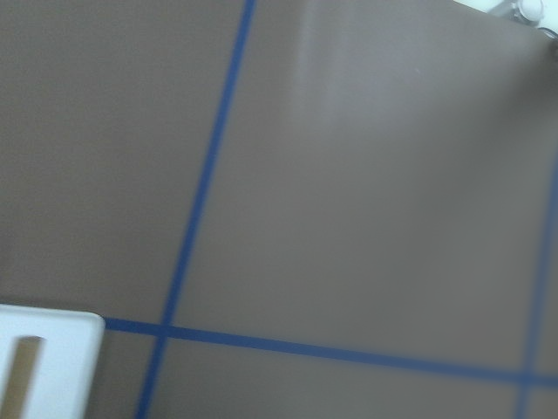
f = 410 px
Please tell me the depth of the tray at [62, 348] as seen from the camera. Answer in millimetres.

~341 mm

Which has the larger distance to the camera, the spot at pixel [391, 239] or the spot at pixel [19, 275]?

the spot at pixel [391, 239]

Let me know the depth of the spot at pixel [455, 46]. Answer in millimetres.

~458 mm

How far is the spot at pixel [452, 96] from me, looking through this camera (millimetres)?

~451 mm

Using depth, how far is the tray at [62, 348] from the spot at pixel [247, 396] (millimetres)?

~166 mm

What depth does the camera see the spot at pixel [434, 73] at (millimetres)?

~448 mm

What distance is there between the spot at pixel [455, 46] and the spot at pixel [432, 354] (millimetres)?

~340 mm

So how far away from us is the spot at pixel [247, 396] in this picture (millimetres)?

~371 mm

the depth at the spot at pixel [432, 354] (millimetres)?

~415 mm

